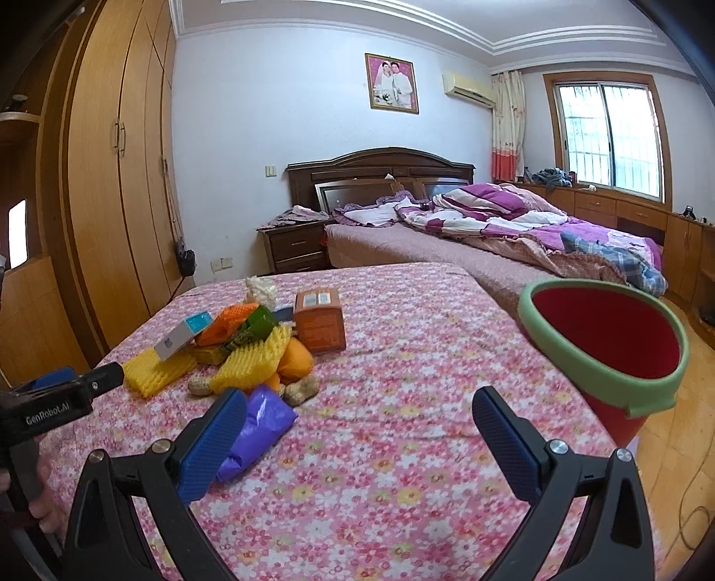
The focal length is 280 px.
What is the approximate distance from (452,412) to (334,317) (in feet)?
0.436

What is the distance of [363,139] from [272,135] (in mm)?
818

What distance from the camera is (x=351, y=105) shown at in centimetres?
195.6

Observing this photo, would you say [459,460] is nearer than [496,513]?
No

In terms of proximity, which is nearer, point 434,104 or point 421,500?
point 421,500

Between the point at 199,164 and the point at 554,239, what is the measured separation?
7.392 ft

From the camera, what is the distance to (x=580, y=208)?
2034 mm

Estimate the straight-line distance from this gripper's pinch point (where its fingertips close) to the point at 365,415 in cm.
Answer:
6.7

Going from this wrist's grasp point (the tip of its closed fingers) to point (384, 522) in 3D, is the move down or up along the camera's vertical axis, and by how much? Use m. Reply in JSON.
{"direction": "down", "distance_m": 0.073}

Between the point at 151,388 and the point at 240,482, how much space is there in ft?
0.501

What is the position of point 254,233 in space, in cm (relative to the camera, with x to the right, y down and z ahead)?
(-83.3, -61.0, 201.7)

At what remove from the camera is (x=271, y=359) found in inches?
7.32

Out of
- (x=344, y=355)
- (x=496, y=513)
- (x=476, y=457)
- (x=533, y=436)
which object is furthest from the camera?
(x=344, y=355)

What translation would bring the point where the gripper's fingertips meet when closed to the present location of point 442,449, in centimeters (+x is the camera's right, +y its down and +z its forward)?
(5.1, 4.9, 2.0)

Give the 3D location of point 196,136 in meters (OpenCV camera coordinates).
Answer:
(-1.244, -1.335, 1.514)

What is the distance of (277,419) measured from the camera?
6.69 inches

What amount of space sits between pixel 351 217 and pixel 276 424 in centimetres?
195.4

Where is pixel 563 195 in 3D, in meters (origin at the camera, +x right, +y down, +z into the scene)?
(2.238, -1.253, 2.185)

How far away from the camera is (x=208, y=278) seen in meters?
1.961

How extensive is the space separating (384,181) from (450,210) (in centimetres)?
83.9

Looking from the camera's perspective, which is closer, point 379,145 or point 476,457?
point 476,457

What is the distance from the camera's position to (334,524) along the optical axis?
0.111 m

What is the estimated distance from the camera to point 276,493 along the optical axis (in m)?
0.130

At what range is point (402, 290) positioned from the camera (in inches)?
15.67

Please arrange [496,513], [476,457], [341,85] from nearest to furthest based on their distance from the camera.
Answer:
[496,513], [476,457], [341,85]

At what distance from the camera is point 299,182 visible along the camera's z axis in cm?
201.4

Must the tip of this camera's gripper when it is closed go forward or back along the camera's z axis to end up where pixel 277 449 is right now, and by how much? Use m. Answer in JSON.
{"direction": "forward", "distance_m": 0.032}
